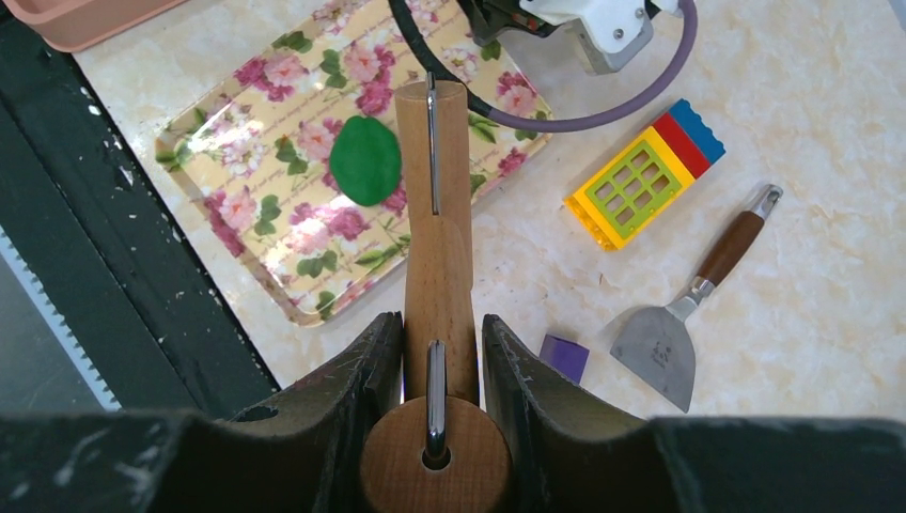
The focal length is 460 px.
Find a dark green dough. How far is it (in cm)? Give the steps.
Pixel: (366, 160)
Edge pixels: (347, 195), (387, 128)
Apparent span = √((387 − 347)² + (195 − 128)²) = 78 px
Actual span ≈ 6.9 cm
Depth = focal length × actual span / apparent span = 460 × 6.9 / 78 = 40.7 cm
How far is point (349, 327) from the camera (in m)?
0.414
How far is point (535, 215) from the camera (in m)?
0.429
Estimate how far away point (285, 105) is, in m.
0.404
